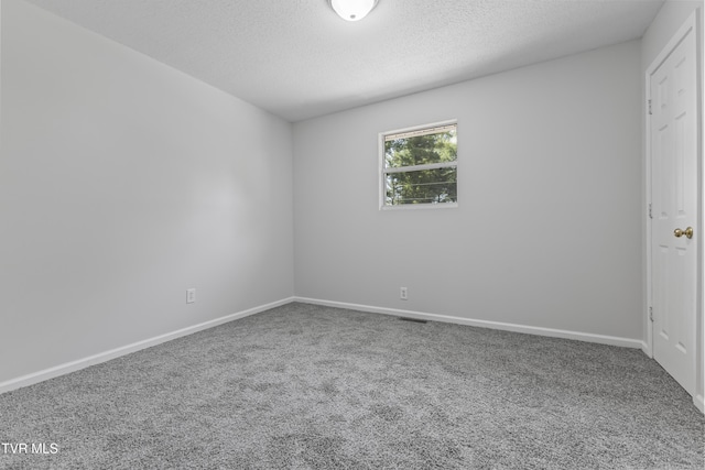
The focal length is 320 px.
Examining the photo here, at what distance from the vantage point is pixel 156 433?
1.54 metres

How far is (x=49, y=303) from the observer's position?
85.9 inches

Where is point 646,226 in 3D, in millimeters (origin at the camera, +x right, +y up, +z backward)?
(2271, 68, -2475)

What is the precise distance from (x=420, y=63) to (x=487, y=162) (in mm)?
1146

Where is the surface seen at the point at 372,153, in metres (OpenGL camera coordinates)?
(0.25, 0.98, -3.85)

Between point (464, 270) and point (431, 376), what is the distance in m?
1.46

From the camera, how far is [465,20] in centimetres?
232

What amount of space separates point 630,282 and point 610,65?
70.9 inches

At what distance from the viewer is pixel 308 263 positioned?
4.37 meters

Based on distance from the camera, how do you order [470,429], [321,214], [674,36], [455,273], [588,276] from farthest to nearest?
[321,214], [455,273], [588,276], [674,36], [470,429]

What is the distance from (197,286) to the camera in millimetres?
3217

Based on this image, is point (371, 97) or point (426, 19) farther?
point (371, 97)

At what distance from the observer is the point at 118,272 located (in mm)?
2574

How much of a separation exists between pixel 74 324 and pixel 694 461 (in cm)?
358

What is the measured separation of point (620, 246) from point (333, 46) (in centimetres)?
289

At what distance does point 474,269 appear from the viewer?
10.7 feet

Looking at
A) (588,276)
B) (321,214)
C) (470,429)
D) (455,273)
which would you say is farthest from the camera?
(321,214)

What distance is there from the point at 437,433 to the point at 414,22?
263 cm

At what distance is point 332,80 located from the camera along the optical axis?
3.24m

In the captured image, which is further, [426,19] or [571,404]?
[426,19]

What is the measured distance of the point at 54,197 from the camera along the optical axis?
2.22 metres

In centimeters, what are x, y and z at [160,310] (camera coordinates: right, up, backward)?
(-173, -68, -287)

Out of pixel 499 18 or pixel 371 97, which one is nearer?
pixel 499 18
